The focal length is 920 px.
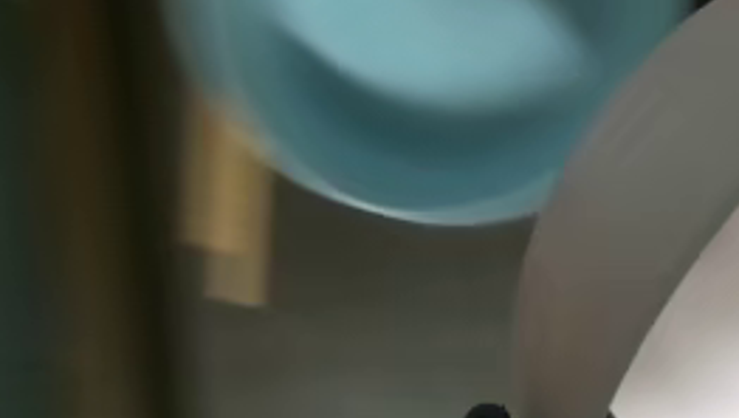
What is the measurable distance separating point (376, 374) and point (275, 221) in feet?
0.174

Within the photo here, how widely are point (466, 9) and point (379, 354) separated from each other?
4.06 inches

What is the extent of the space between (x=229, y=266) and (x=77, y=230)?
44 millimetres

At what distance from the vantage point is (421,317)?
0.894 feet

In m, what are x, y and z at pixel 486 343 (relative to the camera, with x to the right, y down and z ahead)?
(0.035, 0.039, 0.271)

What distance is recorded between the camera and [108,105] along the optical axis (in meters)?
0.274

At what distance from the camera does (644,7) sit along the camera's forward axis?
8.97 inches

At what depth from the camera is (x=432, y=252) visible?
0.270 m

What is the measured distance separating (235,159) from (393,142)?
0.046 metres

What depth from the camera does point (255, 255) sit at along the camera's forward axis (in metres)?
0.273

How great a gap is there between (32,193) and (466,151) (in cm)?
11.9

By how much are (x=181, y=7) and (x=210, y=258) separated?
0.236 ft

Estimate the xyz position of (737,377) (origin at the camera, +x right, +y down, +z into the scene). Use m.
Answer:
(0.053, 0.024, 0.127)

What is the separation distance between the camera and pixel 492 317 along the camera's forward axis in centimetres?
27.0

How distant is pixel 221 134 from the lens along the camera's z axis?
270 mm

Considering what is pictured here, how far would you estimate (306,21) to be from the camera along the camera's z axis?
0.264 metres

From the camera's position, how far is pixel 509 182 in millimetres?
235

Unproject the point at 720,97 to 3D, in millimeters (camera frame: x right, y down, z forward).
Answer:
(35, -11, 88)
